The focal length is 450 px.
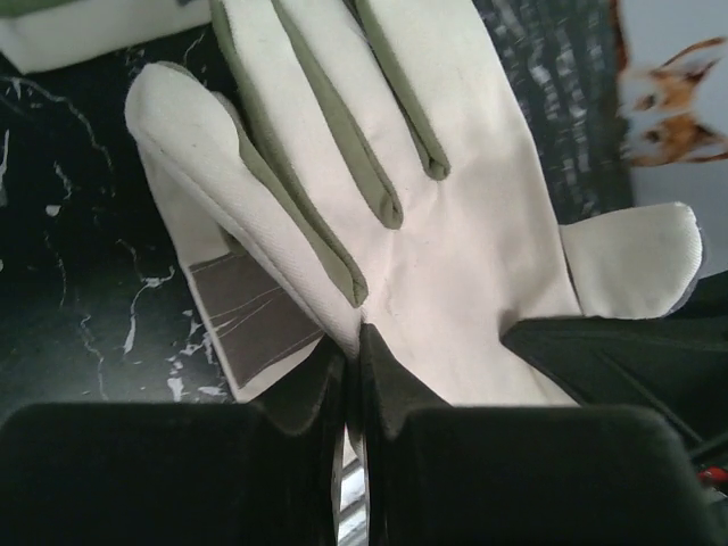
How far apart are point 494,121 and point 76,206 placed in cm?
20.0

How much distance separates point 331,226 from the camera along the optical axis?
5.27 inches

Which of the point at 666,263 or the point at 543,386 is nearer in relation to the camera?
the point at 666,263

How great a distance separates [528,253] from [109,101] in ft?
0.713

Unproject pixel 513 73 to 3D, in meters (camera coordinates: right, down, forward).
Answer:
(0.153, -0.197, 0.428)

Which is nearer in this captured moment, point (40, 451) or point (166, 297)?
point (40, 451)

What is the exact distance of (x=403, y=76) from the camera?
0.476 feet

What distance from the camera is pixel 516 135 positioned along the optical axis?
0.529 ft

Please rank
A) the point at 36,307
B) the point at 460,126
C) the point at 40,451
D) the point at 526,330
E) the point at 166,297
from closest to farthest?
the point at 40,451 < the point at 460,126 < the point at 526,330 < the point at 36,307 < the point at 166,297

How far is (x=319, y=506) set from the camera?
0.067 meters

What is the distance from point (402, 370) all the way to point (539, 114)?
439 millimetres

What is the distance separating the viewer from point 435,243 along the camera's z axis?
0.531 ft

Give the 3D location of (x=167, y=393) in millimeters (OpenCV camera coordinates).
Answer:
(-104, 64, 246)

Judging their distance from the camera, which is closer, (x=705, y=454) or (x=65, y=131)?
(x=705, y=454)

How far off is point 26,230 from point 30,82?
0.230 ft

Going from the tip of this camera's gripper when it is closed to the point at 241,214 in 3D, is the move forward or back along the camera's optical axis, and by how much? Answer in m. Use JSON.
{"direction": "back", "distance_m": 0.039}

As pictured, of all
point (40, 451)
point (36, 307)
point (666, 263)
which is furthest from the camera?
point (36, 307)

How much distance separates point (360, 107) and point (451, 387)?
4.25 inches

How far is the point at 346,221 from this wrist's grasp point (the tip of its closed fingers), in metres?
0.038

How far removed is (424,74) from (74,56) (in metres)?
0.179

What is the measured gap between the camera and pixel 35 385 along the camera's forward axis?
8.32 inches

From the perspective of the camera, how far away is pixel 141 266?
0.781 ft

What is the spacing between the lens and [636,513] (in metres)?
0.030

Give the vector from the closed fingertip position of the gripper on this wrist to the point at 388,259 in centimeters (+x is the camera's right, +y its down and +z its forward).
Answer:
(1.2, -2.4, 0.2)

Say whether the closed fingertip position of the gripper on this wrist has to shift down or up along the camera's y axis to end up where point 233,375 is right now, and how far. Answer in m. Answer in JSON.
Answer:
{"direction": "down", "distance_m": 0.040}

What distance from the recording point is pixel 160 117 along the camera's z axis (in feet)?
0.320

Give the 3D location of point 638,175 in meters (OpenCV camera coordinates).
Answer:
(0.407, -0.145, 0.633)
